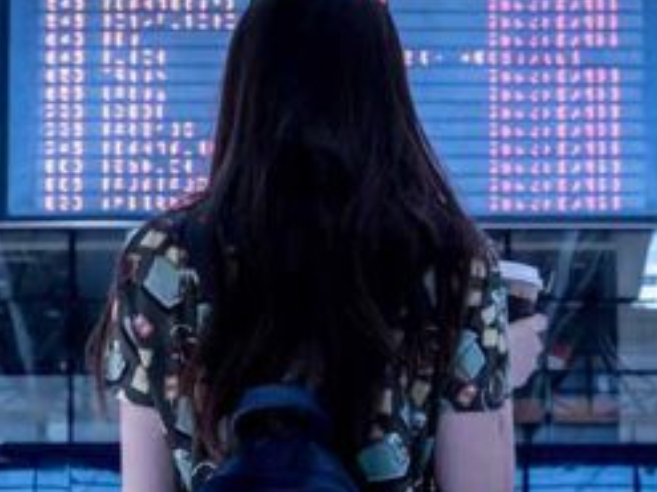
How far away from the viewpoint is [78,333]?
3089cm

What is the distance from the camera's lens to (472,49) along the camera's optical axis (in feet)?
45.1

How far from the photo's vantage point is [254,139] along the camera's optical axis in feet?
9.14

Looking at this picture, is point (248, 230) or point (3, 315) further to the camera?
point (3, 315)

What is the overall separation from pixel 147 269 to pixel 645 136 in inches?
440

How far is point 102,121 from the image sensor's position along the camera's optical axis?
13729 mm

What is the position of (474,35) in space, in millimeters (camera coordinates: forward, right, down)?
(13742, 741, -1063)

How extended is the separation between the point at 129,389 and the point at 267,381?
0.18 metres

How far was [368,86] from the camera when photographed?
280 centimetres

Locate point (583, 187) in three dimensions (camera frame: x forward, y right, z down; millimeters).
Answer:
(13730, 1294, -296)

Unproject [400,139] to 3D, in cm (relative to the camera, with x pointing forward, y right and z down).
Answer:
(279, 7, -11)

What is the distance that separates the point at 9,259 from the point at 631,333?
7.34 m

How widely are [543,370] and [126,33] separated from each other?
18.3 m

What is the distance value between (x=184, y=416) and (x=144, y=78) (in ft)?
36.2

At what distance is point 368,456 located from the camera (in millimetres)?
2657

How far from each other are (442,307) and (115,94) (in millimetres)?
11081

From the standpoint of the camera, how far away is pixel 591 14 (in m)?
13.8

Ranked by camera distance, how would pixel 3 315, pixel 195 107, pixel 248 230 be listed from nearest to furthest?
pixel 248 230
pixel 195 107
pixel 3 315

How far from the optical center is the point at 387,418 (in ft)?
8.74

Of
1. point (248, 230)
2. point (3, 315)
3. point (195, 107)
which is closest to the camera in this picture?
point (248, 230)

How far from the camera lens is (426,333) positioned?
2.71m
